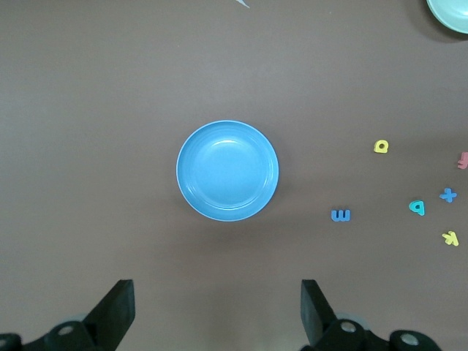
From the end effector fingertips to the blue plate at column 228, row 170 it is 16.1 inches.
